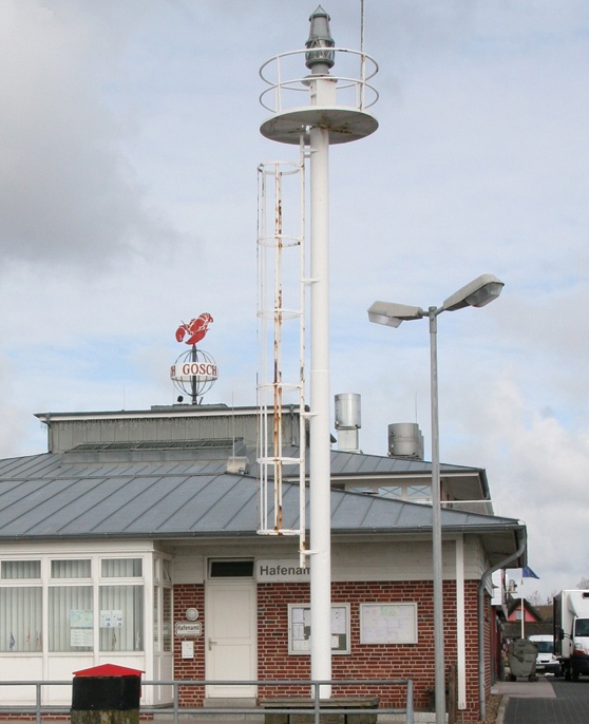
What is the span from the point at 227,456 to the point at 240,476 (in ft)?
16.2

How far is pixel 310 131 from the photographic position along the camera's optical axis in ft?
67.0

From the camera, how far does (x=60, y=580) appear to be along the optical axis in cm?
2244

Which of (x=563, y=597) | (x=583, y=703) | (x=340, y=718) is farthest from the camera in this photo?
(x=563, y=597)

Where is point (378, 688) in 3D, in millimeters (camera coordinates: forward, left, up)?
(21981, -1359, -5290)

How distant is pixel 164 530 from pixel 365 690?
4.20 meters

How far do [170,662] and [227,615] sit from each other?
1243 mm

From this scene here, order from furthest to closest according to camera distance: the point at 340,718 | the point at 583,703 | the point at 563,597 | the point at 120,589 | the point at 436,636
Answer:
the point at 563,597 > the point at 583,703 > the point at 120,589 > the point at 340,718 > the point at 436,636

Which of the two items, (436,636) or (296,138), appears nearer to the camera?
(436,636)

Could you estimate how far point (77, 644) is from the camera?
72.9ft

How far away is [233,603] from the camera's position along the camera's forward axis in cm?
2283

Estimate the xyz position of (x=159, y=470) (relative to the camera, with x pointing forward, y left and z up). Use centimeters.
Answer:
(2952, 293, -236)

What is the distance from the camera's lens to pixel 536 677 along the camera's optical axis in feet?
143

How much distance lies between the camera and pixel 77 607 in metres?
22.4

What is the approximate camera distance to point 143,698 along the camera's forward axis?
70.2 ft

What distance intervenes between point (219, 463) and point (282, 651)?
7660 millimetres

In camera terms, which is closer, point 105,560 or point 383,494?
point 105,560

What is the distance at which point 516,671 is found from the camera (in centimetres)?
4110

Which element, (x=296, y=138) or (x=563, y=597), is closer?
(x=296, y=138)

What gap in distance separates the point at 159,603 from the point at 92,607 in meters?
1.12

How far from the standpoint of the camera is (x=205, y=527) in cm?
2226

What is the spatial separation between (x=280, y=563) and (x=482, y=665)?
3.71 meters

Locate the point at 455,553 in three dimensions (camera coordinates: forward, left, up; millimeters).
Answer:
(22003, -2604, -3100)
